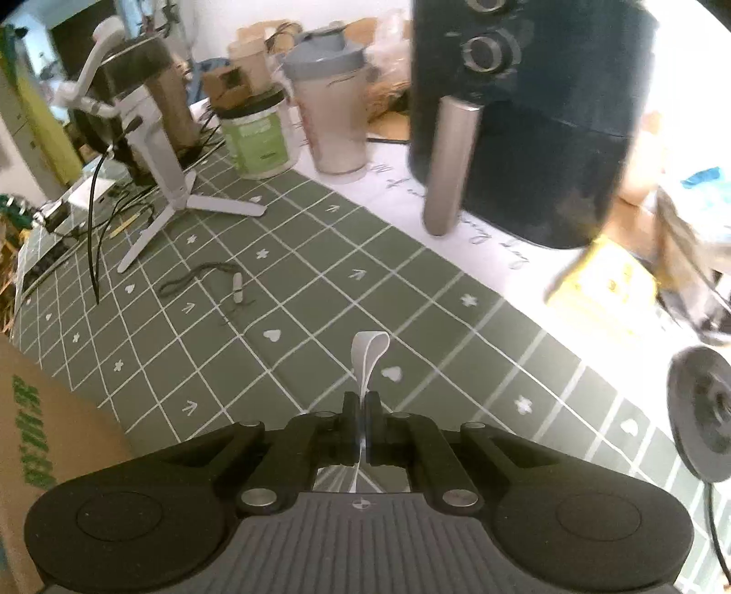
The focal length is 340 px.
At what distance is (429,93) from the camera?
0.279 metres

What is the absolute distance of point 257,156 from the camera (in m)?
0.408

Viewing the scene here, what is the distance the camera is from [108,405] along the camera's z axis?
265mm

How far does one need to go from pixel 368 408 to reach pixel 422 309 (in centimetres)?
19.5

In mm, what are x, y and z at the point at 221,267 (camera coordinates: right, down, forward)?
(-150, -55, 348)

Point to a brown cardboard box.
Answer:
[40, 434]

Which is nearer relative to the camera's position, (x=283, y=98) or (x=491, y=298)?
(x=491, y=298)

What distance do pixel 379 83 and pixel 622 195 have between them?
0.441 metres

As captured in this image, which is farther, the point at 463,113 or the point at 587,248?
the point at 587,248

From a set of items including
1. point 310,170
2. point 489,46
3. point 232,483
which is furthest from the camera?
point 310,170

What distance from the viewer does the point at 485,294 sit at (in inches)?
11.93

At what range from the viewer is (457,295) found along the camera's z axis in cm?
30.5

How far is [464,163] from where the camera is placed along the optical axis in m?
0.250

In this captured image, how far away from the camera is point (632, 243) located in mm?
327

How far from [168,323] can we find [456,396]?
11.12 inches

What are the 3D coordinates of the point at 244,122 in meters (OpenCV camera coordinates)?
(-0.145, -0.245, 0.362)

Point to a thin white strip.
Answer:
(368,355)

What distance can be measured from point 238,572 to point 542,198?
34.2 centimetres

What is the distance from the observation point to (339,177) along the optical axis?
0.405m
